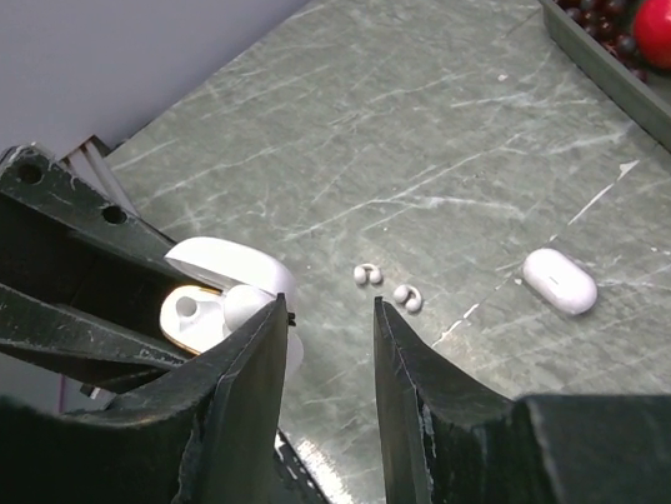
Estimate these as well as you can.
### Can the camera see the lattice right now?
no

